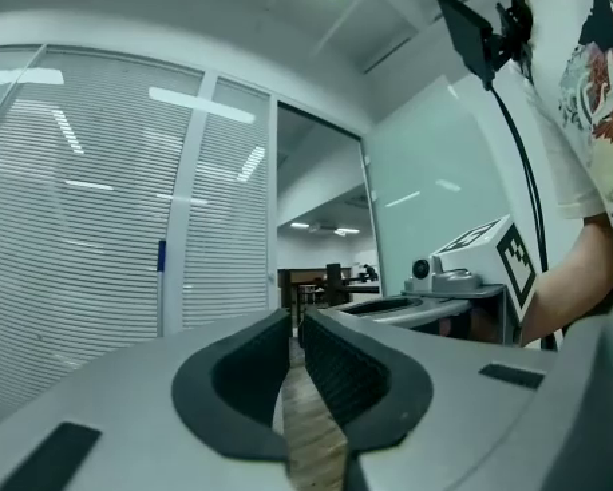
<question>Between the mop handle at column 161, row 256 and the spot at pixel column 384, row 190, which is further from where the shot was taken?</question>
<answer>the spot at pixel column 384, row 190</answer>
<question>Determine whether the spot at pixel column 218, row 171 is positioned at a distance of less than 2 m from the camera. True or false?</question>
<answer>true</answer>
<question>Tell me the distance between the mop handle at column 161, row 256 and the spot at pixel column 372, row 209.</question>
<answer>about 1.61 m</answer>
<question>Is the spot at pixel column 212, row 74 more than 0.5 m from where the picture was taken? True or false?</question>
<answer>true</answer>
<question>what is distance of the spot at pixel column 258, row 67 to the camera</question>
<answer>about 1.19 m</answer>
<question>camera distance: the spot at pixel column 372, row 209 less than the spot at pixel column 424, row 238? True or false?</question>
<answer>false</answer>
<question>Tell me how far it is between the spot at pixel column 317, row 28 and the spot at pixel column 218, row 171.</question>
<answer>about 2.35 m</answer>
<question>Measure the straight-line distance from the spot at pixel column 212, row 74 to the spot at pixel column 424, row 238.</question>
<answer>about 1.90 m</answer>
